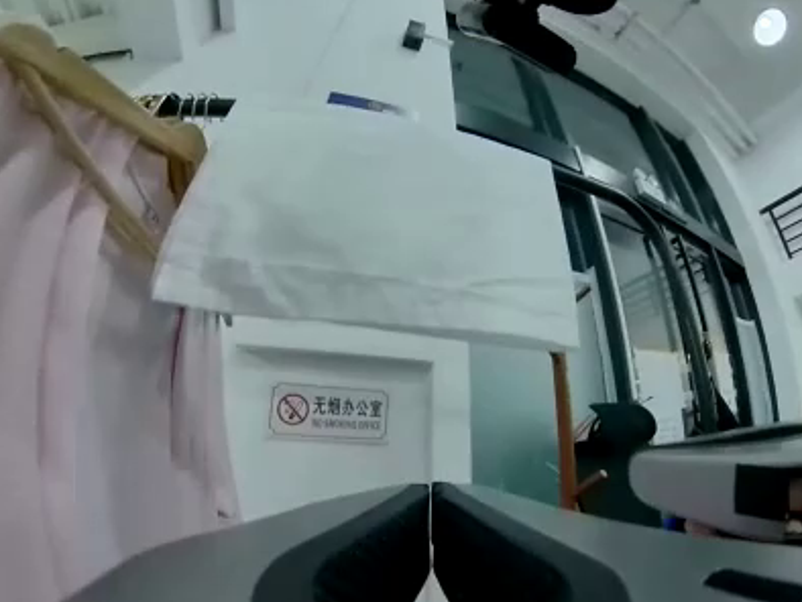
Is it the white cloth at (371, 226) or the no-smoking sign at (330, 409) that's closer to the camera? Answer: The white cloth.
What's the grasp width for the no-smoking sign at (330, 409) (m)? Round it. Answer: 0.11 metres.
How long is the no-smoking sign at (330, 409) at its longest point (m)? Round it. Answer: 0.25 metres.
